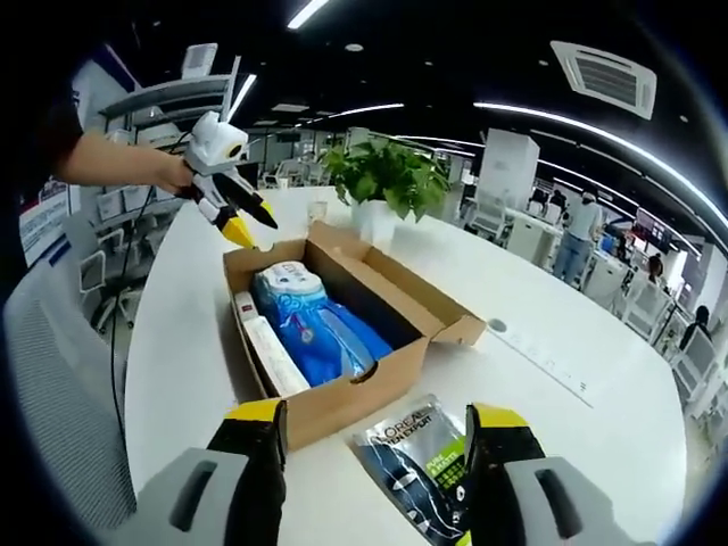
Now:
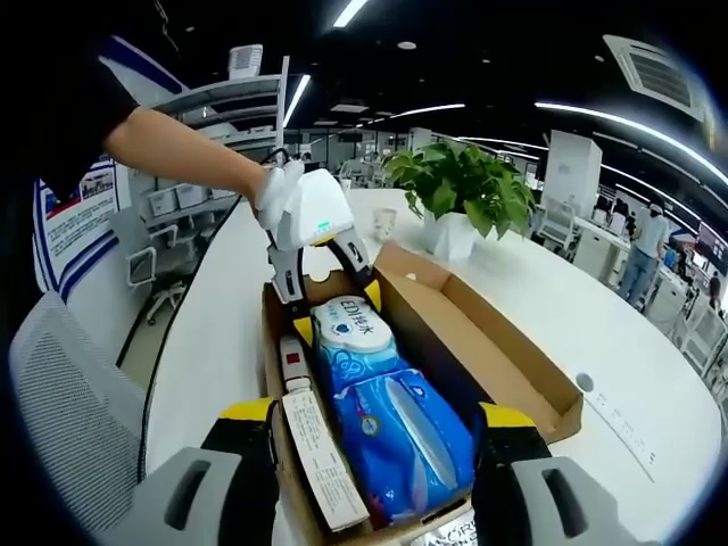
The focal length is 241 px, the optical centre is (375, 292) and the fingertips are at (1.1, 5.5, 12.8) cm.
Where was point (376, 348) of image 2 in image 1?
[310, 291]
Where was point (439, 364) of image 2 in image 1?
[359, 302]
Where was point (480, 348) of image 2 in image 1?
[394, 297]
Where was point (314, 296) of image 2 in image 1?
[261, 262]
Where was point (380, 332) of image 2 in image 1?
[313, 281]
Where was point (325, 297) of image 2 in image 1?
[270, 263]
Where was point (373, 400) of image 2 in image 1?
[309, 320]
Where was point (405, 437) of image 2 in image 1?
[334, 339]
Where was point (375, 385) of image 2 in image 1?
[310, 311]
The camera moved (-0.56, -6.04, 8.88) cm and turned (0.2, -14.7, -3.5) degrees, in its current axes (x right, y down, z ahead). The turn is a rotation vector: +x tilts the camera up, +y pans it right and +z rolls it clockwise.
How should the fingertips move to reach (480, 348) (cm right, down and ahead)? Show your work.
In image 1: (394, 297)
Lens distortion: too large to triangulate
Estimated depth: about 28.5 cm
Right of the camera: about 13.6 cm
Down from the camera: about 7.3 cm
Offset = (right, down, depth) - fingertips = (13.6, 7.3, 28.5) - (1.1, 5.5, 12.8) = (12.5, 1.8, 15.7) cm
Would the fingertips close on that exact spot? no
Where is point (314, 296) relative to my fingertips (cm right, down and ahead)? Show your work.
In image 1: (261, 262)
Lens distortion: too large to triangulate
Estimated depth: about 31.7 cm
Right of the camera: about -8.2 cm
Down from the camera: about 0.5 cm
Offset = (right, down, depth) - fingertips = (-8.2, 0.5, 31.7) - (1.1, 5.5, 12.8) = (-9.3, -5.0, 18.9) cm
Would the fingertips close on that exact spot? no
